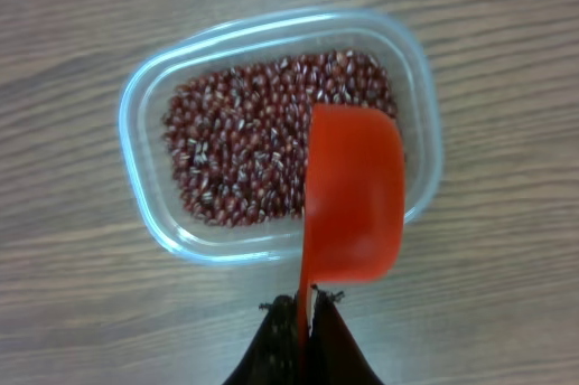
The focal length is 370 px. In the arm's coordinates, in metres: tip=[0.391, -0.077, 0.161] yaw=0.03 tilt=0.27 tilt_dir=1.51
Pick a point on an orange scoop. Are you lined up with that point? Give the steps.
Orange scoop: at (342, 259)
Where the gripper would land: (308, 194)
Gap right in the picture: about 0.008 m
Gap up in the picture: about 0.014 m (as if seen from straight overhead; perspective puts the point's pixel below the landing spot)
Picture right, in the arm's axes = (cos(yaw), sin(yaw)) = (cos(0.03), sin(0.03)) = (1.000, 0.030)
Picture up, in the arm's axes = (-sin(yaw), cos(yaw)) = (-0.030, 1.000)
Move = gap right * picture right + gap up * picture up = 0.008 * (1.000, 0.030) + 0.014 * (-0.030, 1.000) = (0.008, 0.014) m
Goal = tip + move = (0.391, -0.077) + (0.008, 0.014) = (0.399, -0.063) m
Length of the move = sqrt(0.008^2 + 0.014^2) = 0.016 m
Lined up (within 0.02 m)? 0.016 < 0.02, so yes
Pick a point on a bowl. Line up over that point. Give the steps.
Bowl: at (267, 37)
Where the gripper would land: (308, 194)
Gap right in the picture: about -0.021 m
Gap up in the picture: about 0.092 m
Picture right, in the arm's axes = (cos(yaw), sin(yaw)) = (cos(0.03), sin(0.03)) = (1.000, 0.030)
Picture up, in the arm's axes = (-sin(yaw), cos(yaw)) = (-0.030, 1.000)
Move = gap right * picture right + gap up * picture up = -0.021 * (1.000, 0.030) + 0.092 * (-0.030, 1.000) = (-0.024, 0.091) m
Goal = tip + move = (0.391, -0.077) + (-0.024, 0.091) = (0.367, 0.014) m
Length of the move = sqrt((-0.024)^2 + 0.091^2) = 0.094 m
Lined up to begin with (within 0.02 m)? 0.094 >= 0.02, so no
